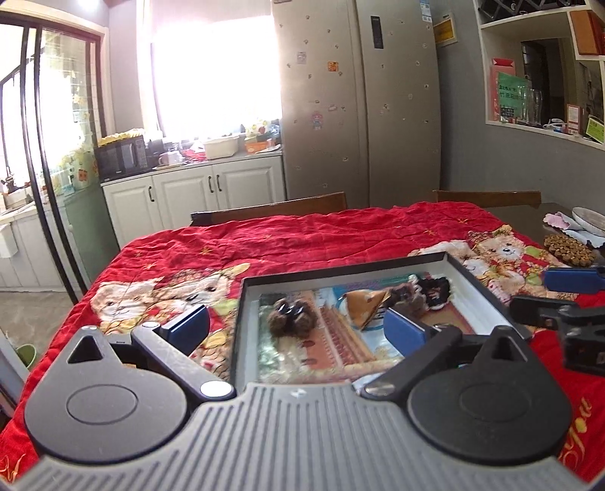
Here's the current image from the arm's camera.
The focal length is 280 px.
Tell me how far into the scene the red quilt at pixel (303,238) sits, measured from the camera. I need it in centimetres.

It's 56.8 centimeters away.

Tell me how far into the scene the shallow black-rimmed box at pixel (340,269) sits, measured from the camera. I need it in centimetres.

It's 40.3 centimeters away.

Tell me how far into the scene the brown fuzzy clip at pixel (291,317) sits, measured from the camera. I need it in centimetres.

It's 32.2 centimeters away.

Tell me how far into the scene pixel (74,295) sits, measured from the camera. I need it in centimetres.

It's 143.3 centimeters away.

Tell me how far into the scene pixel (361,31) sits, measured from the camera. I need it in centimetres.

It's 116.1 centimeters away.

